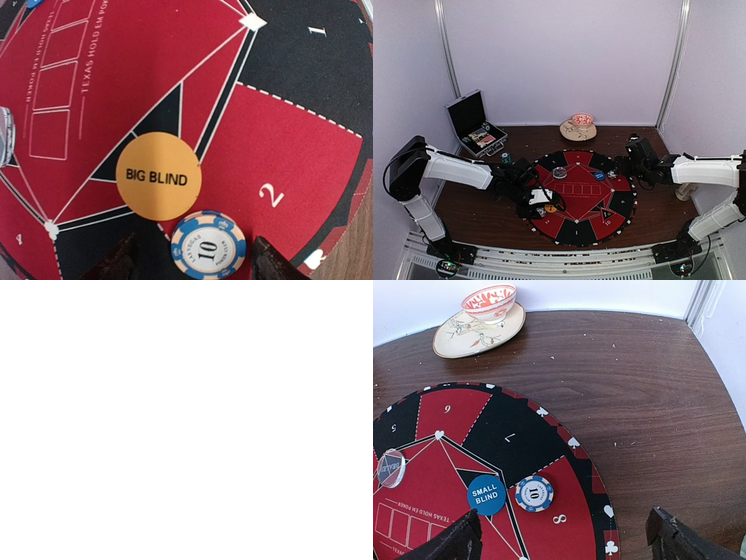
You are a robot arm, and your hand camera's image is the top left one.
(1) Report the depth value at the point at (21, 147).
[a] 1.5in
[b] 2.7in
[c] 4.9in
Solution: c
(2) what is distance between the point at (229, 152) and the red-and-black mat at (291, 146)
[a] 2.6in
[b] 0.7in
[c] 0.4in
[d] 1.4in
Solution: d
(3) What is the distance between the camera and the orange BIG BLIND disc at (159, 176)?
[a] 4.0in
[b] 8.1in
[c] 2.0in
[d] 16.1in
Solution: a
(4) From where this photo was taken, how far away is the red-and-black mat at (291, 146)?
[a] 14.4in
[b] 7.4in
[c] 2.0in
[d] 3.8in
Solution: d
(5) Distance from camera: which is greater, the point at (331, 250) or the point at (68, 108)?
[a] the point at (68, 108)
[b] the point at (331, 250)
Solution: a
